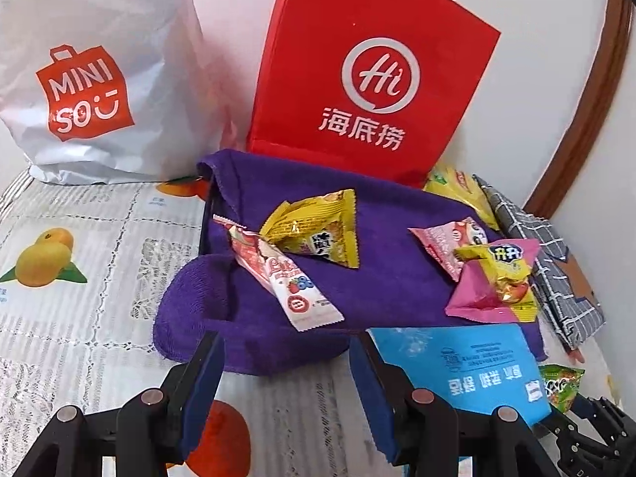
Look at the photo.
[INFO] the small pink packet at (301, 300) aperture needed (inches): 1
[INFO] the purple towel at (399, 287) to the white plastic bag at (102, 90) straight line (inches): 13
